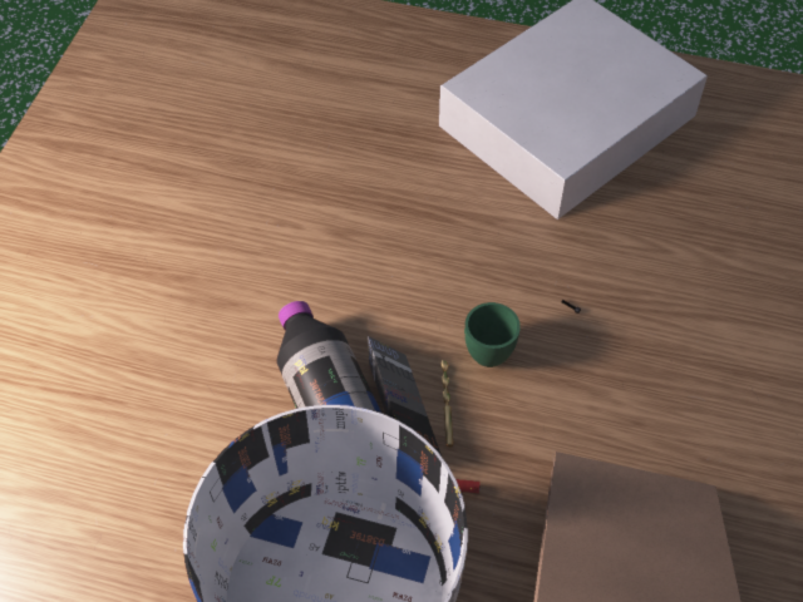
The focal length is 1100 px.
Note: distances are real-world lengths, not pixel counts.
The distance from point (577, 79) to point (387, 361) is 38.8 cm.
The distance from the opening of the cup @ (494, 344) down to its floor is 4.0 cm.
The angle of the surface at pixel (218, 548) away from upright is 8 degrees.
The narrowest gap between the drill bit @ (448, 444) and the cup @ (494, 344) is 2.2 cm.
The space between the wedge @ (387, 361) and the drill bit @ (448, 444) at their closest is 0.7 cm.
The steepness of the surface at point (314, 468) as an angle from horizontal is 82 degrees.
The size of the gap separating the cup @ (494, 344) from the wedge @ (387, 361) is 5.6 cm.
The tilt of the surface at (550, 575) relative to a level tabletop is 39 degrees.
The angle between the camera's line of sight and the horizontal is 55 degrees.
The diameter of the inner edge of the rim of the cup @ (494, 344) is 4.4 cm.
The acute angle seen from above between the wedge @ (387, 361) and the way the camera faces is 17 degrees.
